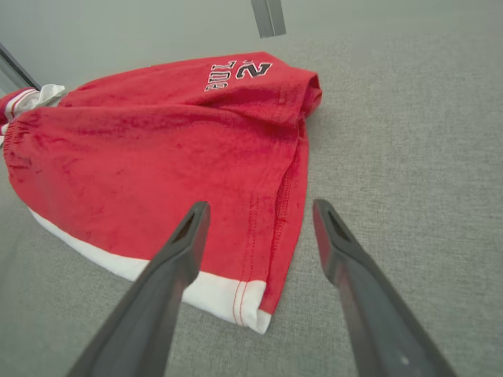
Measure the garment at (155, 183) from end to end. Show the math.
True size: about 20.7 cm
Edges: (118, 274), (207, 58)
Size in the image = sqrt((207 - 118)^2 + (274 - 58)^2) = 234 px
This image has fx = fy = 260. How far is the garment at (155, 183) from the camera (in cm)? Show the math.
Depth = focal length * true size / size in the image = 260 * 20.7 / 234 = 23.0 cm
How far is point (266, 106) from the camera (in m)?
0.193
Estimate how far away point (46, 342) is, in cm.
19.6
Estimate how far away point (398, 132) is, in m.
0.196
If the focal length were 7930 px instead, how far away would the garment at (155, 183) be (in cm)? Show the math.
Depth = focal length * true size / size in the image = 7930 * 20.7 / 234 = 701.5 cm
